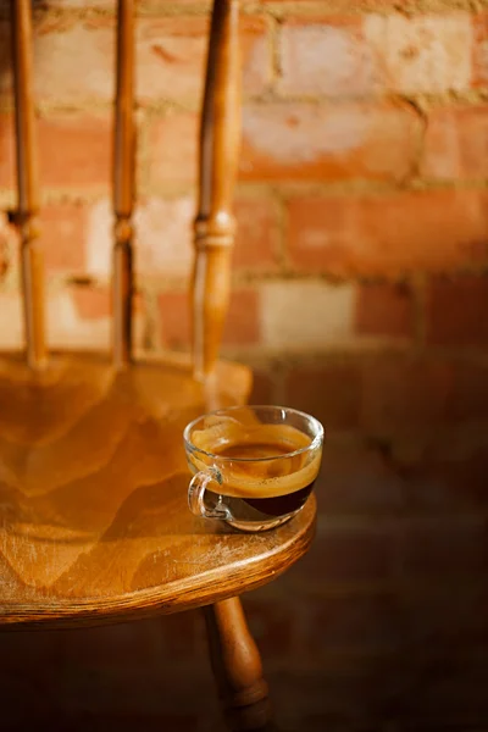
the glass cup located at 253,464 ↔ the chair leg located at 237,667 distance: 148 mm
additional distance the spot at 35,336 beyond the chair leg located at 237,667: 212 mm
the spot at 40,367 vs the cup handle nearer camera: the cup handle
the glass cup located at 253,464 depth from viewpoint: 645 mm
measured depth of the spot at 143,494: 690 mm
viewer distance to the spot at 77,200: 1015 mm
